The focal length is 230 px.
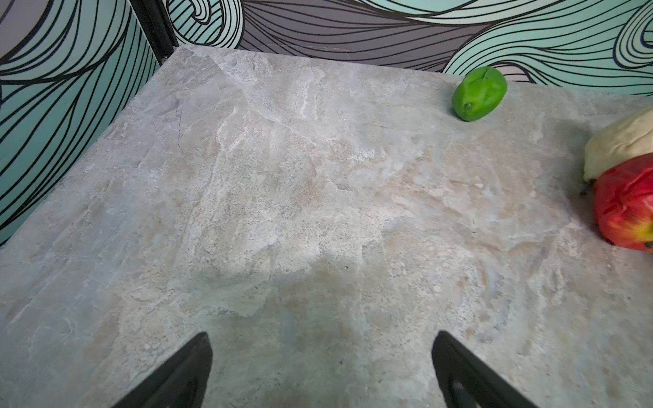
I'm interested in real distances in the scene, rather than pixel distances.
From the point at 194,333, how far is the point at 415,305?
0.504ft

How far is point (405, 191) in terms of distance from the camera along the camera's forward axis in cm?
22.6

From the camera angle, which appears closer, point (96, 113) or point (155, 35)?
point (96, 113)

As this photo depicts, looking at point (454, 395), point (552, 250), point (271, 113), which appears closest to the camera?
point (454, 395)

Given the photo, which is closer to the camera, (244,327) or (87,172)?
(244,327)

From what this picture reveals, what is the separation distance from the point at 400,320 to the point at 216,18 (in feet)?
1.465

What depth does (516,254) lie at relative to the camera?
7.69 inches

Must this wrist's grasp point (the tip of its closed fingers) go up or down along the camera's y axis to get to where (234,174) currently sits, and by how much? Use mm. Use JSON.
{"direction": "up", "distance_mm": 81}

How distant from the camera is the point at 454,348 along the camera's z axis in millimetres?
80

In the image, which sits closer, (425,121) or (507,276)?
(507,276)

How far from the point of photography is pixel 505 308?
0.171 m

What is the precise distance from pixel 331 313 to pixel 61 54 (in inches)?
14.51

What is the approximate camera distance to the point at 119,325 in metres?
0.151

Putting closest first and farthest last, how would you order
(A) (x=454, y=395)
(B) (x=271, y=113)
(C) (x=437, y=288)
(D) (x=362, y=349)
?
(A) (x=454, y=395)
(D) (x=362, y=349)
(C) (x=437, y=288)
(B) (x=271, y=113)

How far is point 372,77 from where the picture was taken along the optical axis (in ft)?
1.115

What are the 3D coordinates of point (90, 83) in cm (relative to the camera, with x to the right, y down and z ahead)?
(-27.8, -14.0, 27.5)

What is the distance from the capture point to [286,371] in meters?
0.143

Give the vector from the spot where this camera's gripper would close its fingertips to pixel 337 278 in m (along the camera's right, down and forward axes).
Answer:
(0.012, 0.001, 0.081)

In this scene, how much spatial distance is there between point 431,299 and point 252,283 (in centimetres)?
13.4

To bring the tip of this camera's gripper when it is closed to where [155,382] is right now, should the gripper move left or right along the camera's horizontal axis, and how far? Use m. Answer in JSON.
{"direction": "left", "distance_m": 0.049}

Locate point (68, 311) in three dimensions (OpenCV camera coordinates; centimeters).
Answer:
(-17.1, 6.5, 15.4)

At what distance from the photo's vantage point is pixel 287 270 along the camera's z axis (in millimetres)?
177

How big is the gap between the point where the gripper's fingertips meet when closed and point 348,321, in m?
0.072

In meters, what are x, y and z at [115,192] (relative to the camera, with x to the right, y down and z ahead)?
(-0.186, -0.013, 0.206)

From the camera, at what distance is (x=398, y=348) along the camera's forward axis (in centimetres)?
15.4

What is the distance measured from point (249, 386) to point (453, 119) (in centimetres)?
33.6

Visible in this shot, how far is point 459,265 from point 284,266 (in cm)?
14.2
